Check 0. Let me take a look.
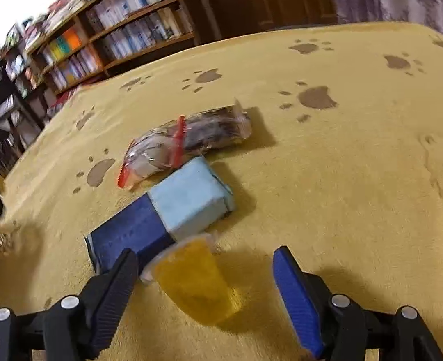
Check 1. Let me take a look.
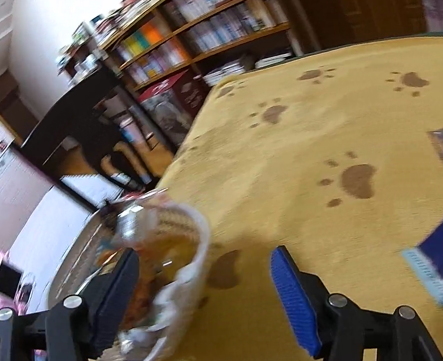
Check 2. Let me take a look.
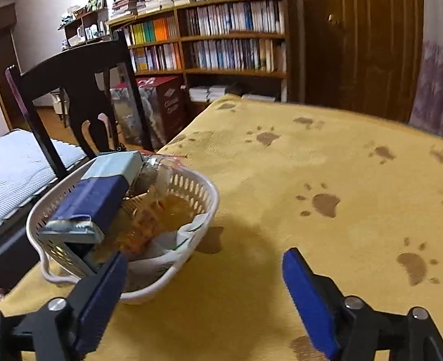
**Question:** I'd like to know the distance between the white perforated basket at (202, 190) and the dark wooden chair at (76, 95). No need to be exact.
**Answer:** roughly 60 cm

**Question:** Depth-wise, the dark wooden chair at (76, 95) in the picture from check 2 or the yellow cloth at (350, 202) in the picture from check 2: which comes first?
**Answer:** the yellow cloth

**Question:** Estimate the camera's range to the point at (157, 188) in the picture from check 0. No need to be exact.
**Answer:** 19 cm.

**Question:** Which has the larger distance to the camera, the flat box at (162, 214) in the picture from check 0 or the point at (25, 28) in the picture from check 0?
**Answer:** The more distant is the point at (25, 28) in the picture from check 0.

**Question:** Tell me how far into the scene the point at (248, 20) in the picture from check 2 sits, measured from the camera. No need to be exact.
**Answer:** About 141 cm.

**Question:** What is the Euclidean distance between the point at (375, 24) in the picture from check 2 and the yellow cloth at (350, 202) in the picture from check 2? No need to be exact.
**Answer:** roughly 153 cm

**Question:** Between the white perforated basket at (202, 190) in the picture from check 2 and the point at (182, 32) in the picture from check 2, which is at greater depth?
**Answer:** The point at (182, 32) in the picture from check 2 is farther.

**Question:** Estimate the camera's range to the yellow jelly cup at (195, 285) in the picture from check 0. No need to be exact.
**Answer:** Around 12 cm.

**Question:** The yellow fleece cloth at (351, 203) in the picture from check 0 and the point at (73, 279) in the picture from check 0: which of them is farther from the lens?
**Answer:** That's the point at (73, 279) in the picture from check 0.

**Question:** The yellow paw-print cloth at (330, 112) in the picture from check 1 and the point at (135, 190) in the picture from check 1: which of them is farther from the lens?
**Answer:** Looks like the point at (135, 190) in the picture from check 1.

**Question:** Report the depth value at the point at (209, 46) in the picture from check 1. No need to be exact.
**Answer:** It's 163 cm away.

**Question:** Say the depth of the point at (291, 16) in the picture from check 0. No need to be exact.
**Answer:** It's roughly 128 cm from the lens.

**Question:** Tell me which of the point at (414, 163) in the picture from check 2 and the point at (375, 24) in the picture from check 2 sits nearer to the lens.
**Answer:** That's the point at (414, 163) in the picture from check 2.

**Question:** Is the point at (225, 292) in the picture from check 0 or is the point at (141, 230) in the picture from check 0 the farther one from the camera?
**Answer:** The point at (141, 230) in the picture from check 0 is the more distant one.

